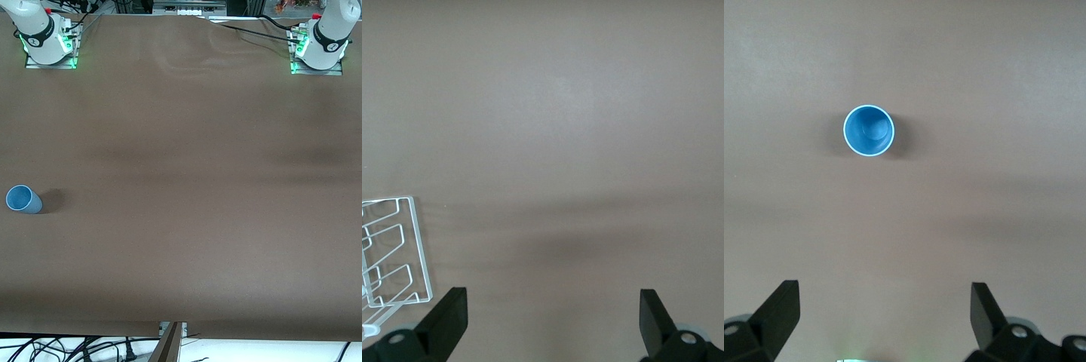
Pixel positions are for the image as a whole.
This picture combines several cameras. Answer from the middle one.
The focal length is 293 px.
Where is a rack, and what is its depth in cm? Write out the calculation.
Position in the image: (386, 253)
Endpoints: (362, 200), (386, 320)
Span in the image = √((386 − 362)² + (320 − 200)²) = 122 px
True span ≈ 24.0 cm
Depth = focal length × true span ÷ span in the image = 293 × 24.0 ÷ 122 = 57.6 cm
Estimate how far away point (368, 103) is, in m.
0.56
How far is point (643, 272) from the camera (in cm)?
60.0
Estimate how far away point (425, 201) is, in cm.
58.6
